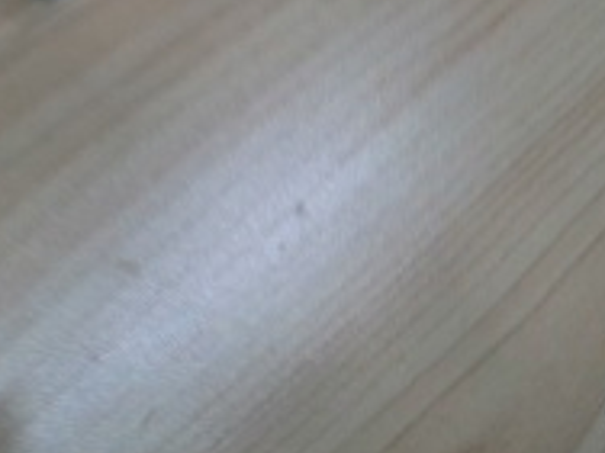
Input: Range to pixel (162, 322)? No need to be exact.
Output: 0.12 m
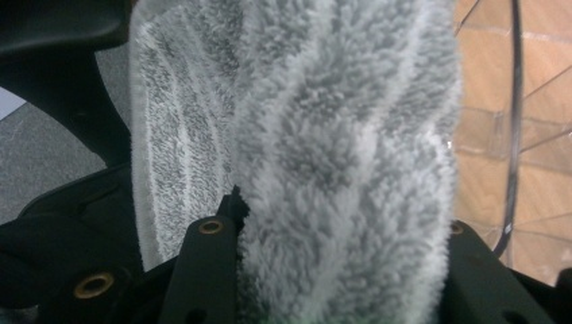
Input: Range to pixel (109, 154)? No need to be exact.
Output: 0.44 m
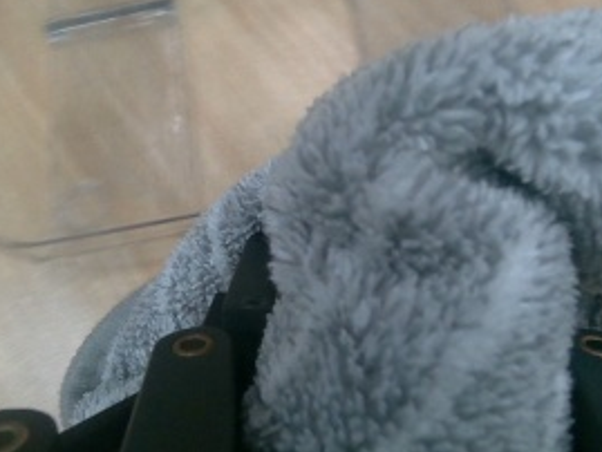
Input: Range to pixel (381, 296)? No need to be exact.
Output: 0.07 m
